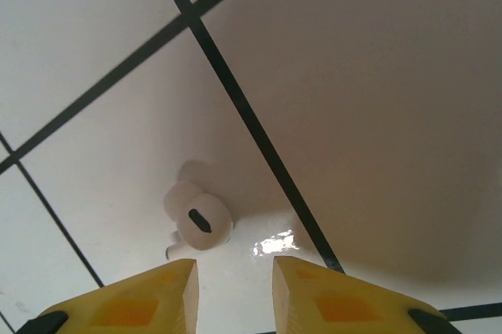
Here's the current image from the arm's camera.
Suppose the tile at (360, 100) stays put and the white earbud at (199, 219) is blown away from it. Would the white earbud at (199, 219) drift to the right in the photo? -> no
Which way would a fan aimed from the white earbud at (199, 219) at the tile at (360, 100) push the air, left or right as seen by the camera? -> right
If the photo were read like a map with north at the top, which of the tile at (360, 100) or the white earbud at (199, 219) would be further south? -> the white earbud
